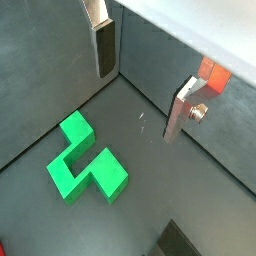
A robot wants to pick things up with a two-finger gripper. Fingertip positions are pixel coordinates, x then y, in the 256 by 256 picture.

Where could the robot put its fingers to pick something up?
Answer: [[54, 194], [77, 171]]

